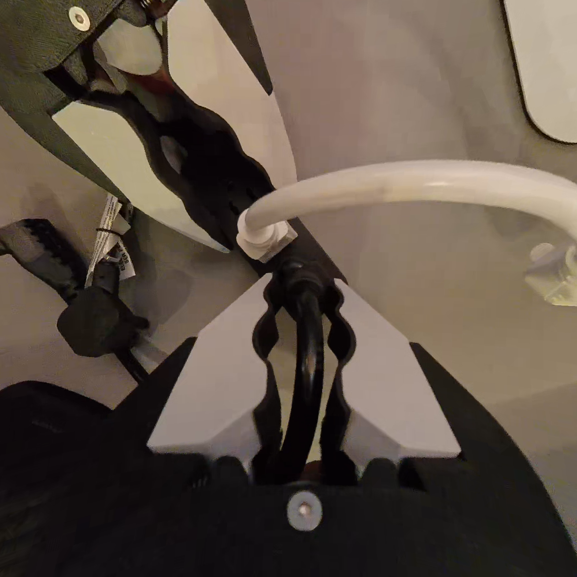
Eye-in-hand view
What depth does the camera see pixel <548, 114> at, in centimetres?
16.0 centimetres
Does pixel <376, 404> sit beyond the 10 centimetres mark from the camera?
no
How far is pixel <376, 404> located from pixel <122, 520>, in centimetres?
5.5 centimetres
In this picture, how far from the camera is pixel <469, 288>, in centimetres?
17.4 centimetres
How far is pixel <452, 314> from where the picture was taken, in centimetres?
17.7 centimetres
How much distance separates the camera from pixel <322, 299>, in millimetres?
116 millimetres
